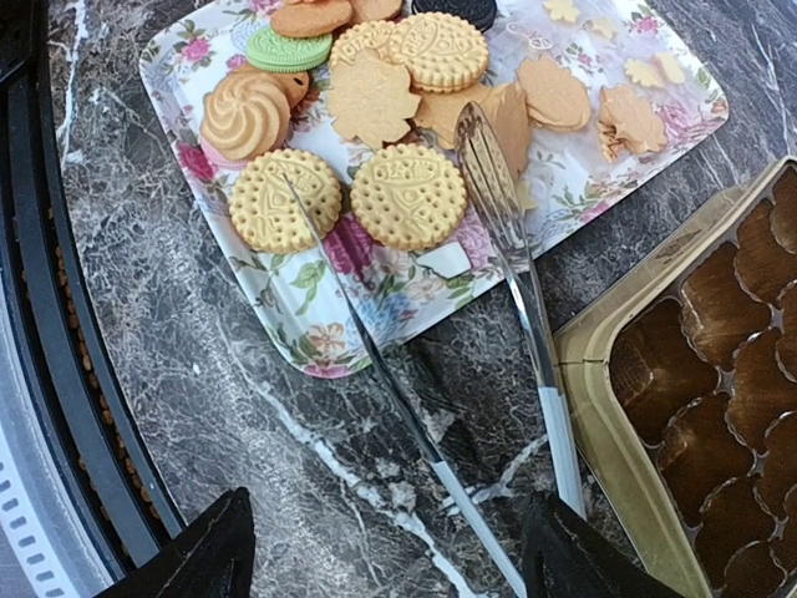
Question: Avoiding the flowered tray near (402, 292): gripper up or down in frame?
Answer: down

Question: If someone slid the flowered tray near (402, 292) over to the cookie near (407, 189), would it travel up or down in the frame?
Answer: up

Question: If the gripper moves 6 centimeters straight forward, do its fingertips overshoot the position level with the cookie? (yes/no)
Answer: No

